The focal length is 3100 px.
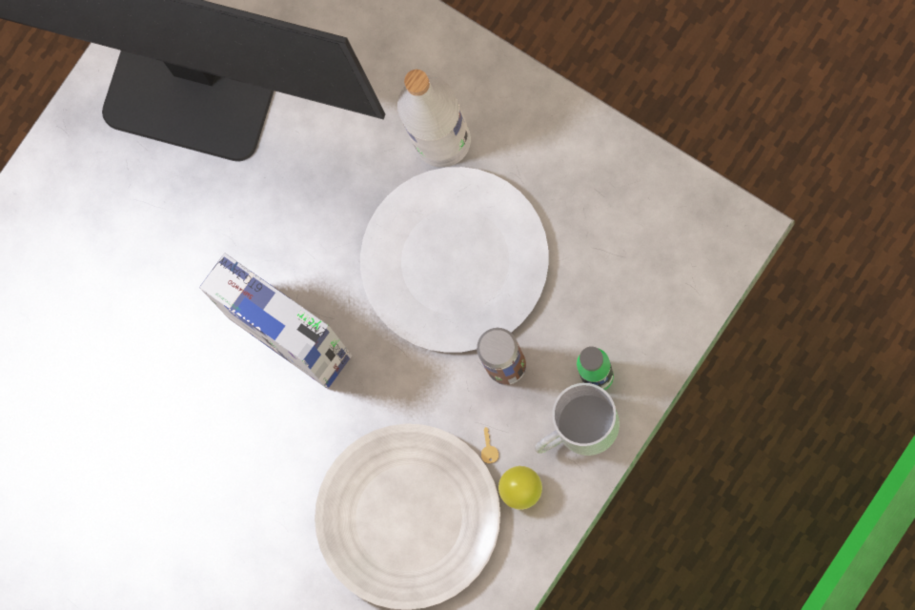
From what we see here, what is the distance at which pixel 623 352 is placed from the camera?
408.5 cm

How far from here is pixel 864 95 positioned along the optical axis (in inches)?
197.38

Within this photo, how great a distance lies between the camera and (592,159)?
414.0 cm

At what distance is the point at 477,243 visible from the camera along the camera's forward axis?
13.549 feet

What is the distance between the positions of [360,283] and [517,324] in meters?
0.220

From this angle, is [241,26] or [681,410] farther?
[681,410]

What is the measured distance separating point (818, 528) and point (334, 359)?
1147mm

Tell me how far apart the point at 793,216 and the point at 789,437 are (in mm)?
358

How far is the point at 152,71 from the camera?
166.04 inches

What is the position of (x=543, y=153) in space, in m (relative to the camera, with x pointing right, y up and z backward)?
(0.115, 0.202, -4.148)

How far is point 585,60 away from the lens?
5.074 metres

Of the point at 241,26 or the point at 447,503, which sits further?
the point at 447,503

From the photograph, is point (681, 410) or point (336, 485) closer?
point (336, 485)

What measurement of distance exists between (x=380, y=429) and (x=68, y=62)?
4.418ft

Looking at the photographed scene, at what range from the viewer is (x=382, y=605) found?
403.0cm

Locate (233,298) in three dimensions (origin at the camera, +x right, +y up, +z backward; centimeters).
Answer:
(-28.3, 0.8, -393.2)

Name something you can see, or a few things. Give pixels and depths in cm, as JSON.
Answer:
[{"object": "box", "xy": [275, 320], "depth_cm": 392.1}, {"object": "plate", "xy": [407, 517], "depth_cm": 406.8}]

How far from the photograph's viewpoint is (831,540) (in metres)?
4.880
